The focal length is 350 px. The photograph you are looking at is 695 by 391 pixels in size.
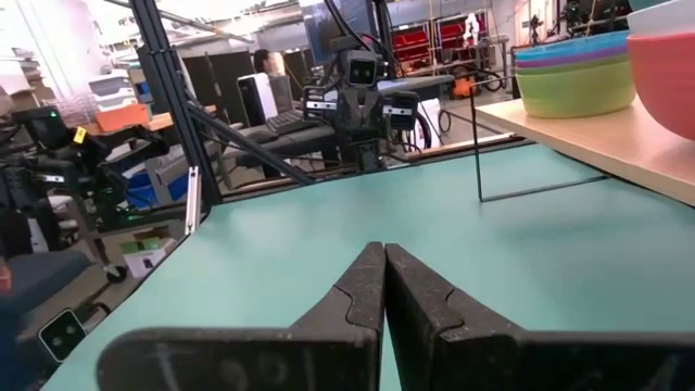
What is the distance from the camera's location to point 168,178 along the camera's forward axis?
2.589 metres

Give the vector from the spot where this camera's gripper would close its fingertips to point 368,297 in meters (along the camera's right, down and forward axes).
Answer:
(-0.007, 0.001, -0.040)

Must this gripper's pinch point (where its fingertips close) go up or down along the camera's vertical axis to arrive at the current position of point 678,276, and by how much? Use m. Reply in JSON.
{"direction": "down", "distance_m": 0.058}

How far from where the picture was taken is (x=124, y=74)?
7.974 ft

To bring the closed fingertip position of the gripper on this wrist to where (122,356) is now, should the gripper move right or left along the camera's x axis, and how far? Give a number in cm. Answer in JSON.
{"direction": "left", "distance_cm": 3.3}

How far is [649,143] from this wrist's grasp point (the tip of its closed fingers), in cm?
25.5

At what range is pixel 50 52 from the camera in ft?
10.725

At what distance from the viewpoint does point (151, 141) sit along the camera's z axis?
0.912 m

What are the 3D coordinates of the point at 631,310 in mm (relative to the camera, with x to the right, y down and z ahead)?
(250, 101, 306)

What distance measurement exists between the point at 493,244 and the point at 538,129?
16.4 centimetres

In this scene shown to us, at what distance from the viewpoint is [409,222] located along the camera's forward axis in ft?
1.827

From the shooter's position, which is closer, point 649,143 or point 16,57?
point 649,143

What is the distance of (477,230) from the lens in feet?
1.607

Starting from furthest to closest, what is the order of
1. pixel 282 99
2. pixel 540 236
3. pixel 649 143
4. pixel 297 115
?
pixel 282 99 > pixel 297 115 > pixel 540 236 > pixel 649 143

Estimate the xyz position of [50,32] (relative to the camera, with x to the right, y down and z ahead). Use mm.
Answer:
(-2834, -1554, 3260)

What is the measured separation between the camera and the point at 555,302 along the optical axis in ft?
1.089

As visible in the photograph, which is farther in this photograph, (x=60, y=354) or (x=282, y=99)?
(x=282, y=99)

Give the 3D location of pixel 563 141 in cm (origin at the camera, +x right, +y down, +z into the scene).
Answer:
(18.4, -4.7, 29.9)

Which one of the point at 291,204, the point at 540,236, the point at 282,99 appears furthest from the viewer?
the point at 282,99

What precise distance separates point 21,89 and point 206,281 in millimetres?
4101

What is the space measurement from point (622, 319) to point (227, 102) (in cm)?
380.9

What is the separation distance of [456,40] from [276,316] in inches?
198.86

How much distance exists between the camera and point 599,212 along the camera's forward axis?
1.531ft

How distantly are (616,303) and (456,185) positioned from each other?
0.369 metres

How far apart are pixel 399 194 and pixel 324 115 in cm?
20.7

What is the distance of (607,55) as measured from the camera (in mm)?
323

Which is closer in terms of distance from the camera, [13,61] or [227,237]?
[227,237]
